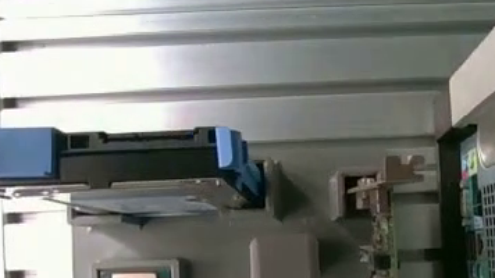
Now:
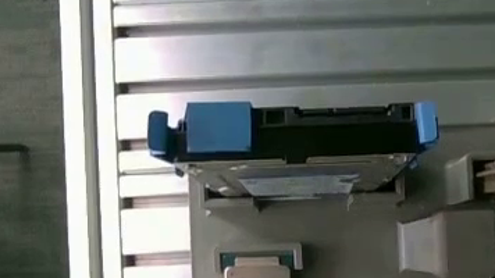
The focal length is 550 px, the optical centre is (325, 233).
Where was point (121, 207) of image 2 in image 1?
[5, 223]
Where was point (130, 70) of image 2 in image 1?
[13, 85]
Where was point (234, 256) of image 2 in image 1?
[111, 272]
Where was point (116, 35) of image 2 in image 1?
[0, 49]
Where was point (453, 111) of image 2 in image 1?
[343, 125]
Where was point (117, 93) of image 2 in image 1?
[1, 108]
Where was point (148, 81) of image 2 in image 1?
[31, 96]
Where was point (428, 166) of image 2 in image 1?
[310, 180]
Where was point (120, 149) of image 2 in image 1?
hidden
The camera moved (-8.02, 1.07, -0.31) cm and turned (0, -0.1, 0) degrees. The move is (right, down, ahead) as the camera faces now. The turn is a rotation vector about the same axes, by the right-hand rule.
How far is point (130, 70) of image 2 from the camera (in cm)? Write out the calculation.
Match in image 1: (13, 85)
Lens distortion: small
With the camera's turn undone = (13, 85) rotated by (0, 0.1, 0) degrees = (14, 85)
Shift in x = 14 - 130 = -116 px
Pixels from centre = 14 - 325 = -311 px
Depth = (focal length * move right - pixels from centre * move ahead) / shift = (550 * (-8.02) - (-311) * (-0.31)) / (-116) = (-4411 - 96.41) / (-116) = -4507.41 / (-116) = 38.9 cm
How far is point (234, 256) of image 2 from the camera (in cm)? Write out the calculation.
Match in image 1: (111, 272)
Lens distortion: small
With the camera's turn undone = (111, 272) rotated by (0, 0.1, 0) degrees = (112, 272)
Shift in x = 112 - 234 = -122 px
Pixels from centre = 112 - 325 = -213 px
Depth = (focal length * move right - pixels from centre * move ahead) / shift = (550 * (-8.02) - (-213) * (-0.31)) / (-122) = (-4411 - 66.03) / (-122) = -4477.03 / (-122) = 36.7 cm
